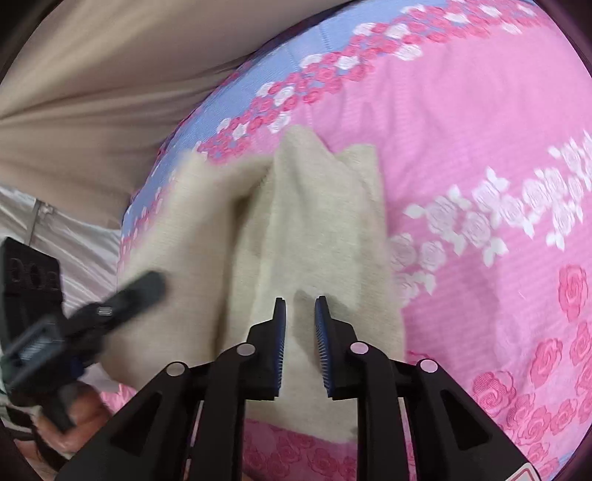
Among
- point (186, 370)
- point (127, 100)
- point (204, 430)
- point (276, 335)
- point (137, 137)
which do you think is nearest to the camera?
point (204, 430)

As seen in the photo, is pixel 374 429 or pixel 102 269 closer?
pixel 374 429

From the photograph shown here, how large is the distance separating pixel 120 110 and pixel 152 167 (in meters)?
0.272

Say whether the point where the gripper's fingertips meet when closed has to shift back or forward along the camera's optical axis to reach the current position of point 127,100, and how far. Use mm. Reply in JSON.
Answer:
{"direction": "forward", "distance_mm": 238}

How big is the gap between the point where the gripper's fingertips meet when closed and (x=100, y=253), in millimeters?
968

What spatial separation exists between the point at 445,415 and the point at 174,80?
2.044 ft

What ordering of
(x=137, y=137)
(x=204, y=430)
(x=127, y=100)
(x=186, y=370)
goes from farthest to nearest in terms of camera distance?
(x=137, y=137) → (x=127, y=100) → (x=186, y=370) → (x=204, y=430)

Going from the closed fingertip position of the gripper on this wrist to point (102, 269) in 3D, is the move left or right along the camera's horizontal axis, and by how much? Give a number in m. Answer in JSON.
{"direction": "left", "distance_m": 0.777}

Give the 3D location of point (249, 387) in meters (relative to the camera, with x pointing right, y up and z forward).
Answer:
(-0.014, -0.046, 0.063)

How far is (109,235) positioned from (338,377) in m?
1.014

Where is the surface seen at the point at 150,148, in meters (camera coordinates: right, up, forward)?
(-0.454, 0.311, 0.566)

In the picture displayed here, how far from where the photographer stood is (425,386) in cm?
5.4

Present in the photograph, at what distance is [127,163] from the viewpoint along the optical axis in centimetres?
57.3

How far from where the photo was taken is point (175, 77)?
0.354 meters

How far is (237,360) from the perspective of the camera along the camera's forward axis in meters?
0.069

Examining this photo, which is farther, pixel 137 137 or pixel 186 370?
pixel 137 137

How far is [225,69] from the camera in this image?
14.77 inches

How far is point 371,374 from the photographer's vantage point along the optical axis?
0.201 feet

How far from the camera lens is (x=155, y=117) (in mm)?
461

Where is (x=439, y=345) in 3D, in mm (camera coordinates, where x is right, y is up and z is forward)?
(88, -60, 109)

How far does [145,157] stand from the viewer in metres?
0.590

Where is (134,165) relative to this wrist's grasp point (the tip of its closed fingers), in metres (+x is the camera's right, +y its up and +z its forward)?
(-0.542, 0.312, 0.468)

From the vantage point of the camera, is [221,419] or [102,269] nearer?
[221,419]

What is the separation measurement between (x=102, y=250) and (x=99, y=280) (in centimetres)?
12.3

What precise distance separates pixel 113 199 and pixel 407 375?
99.6 cm

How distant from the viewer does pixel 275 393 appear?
0.212ft

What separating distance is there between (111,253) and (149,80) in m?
0.701
